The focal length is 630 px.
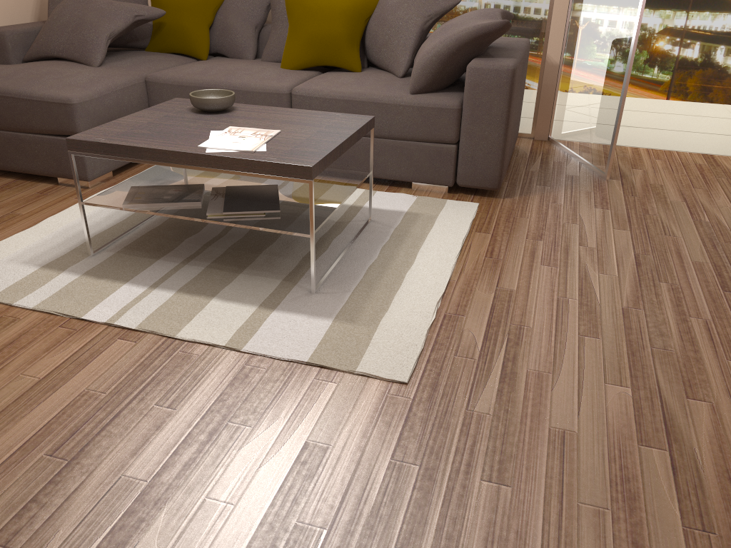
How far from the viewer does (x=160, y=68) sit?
4.22m

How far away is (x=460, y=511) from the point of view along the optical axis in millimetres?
1649

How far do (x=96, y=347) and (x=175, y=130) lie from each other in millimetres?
1041

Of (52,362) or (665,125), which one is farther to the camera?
(665,125)

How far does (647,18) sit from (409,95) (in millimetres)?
5769

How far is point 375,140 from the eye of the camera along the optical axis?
12.3 feet

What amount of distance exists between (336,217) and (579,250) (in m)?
1.25

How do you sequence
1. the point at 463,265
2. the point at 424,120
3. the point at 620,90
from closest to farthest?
1. the point at 463,265
2. the point at 424,120
3. the point at 620,90

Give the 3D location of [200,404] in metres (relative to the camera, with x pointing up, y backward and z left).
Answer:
(-0.41, -2.01, 0.52)

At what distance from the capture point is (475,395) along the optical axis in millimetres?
2076

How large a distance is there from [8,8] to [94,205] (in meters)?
2.93

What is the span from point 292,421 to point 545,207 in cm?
224

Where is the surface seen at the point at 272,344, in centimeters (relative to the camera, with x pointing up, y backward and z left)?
(-26, -230, 34)

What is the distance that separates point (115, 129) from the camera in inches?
110

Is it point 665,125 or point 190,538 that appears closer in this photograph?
point 190,538

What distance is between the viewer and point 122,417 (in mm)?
1948

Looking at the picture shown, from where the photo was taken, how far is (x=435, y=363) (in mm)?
2232

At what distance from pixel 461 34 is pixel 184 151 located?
5.69 ft

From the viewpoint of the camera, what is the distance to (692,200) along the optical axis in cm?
375

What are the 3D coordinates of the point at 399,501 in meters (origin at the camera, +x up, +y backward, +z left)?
(-0.60, -1.67, -0.09)

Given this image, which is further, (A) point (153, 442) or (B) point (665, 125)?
(B) point (665, 125)

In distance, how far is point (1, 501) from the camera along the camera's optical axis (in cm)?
165

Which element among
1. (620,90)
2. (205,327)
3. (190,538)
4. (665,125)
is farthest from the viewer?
(665,125)
